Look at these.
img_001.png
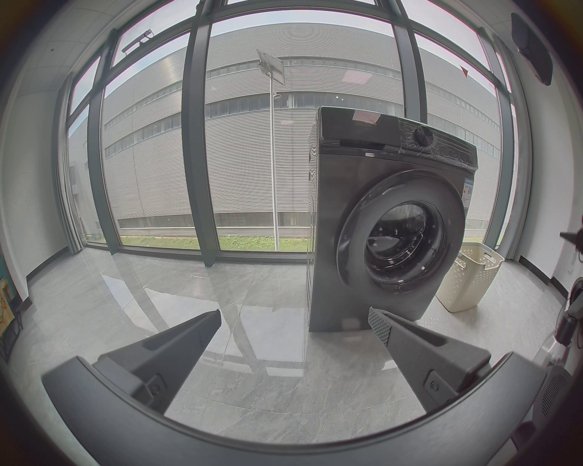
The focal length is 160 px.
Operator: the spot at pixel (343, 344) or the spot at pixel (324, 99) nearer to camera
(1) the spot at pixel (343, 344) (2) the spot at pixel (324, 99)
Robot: 1
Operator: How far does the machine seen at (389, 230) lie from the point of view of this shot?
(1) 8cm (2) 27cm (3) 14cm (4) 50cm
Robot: 4
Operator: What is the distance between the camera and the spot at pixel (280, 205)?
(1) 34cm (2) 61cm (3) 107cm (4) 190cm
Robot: 3
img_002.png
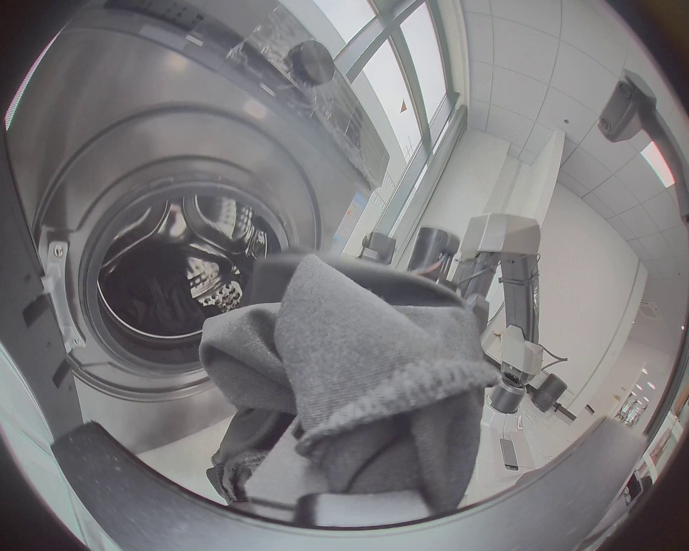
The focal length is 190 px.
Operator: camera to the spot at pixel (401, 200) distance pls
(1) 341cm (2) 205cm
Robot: 2
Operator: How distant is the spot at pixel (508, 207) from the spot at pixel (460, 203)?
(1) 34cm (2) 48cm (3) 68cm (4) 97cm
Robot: 3
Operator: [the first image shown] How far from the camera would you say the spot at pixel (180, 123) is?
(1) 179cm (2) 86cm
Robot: 2
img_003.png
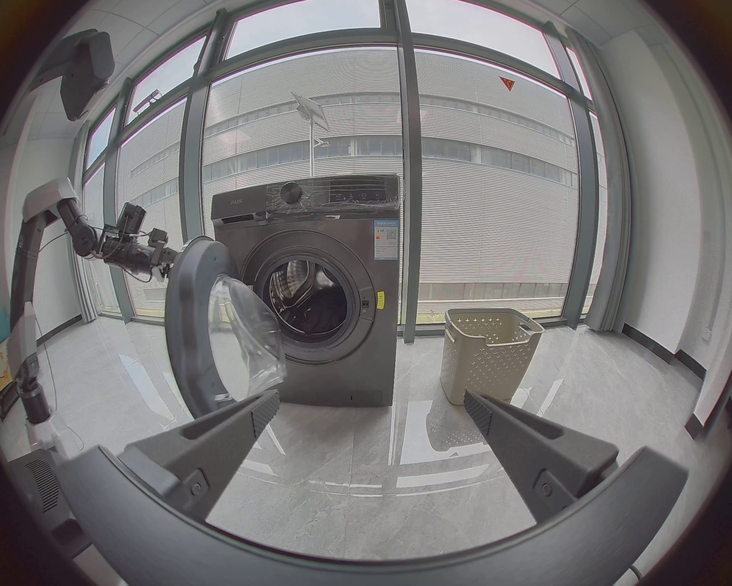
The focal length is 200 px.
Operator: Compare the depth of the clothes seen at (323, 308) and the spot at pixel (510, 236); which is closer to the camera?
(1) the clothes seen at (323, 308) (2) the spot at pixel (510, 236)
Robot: 1
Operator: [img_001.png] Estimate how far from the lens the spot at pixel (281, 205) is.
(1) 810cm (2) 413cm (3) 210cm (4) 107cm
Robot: 4
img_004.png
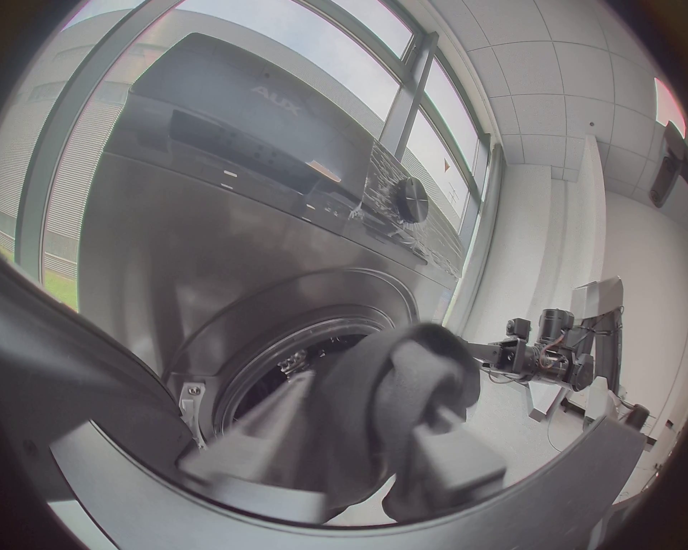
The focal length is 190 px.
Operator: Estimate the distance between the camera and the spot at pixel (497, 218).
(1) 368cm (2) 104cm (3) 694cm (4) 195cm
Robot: 4
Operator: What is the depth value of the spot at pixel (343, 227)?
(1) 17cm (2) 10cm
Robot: 1
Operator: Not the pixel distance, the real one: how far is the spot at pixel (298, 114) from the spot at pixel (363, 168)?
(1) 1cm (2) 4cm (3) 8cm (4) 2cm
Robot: 3
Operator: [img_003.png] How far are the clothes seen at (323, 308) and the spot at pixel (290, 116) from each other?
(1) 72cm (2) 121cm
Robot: 2
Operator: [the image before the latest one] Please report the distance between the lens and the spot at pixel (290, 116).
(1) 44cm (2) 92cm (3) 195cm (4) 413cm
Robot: 2
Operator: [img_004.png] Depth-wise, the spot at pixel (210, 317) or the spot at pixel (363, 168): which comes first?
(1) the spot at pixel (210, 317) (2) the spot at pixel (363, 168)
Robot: 1
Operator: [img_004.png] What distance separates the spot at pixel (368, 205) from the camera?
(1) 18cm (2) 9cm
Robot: 1
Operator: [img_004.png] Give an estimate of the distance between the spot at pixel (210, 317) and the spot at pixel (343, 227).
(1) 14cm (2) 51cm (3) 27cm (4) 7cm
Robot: 1
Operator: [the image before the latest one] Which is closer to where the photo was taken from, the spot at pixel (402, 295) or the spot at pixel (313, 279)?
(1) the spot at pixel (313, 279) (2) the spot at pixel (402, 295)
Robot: 1
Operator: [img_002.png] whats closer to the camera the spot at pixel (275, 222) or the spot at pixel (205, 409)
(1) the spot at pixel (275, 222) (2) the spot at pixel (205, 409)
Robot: 1
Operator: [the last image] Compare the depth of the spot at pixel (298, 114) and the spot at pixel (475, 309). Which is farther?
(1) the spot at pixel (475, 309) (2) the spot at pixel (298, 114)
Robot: 1
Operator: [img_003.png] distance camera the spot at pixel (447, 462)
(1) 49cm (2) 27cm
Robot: 1
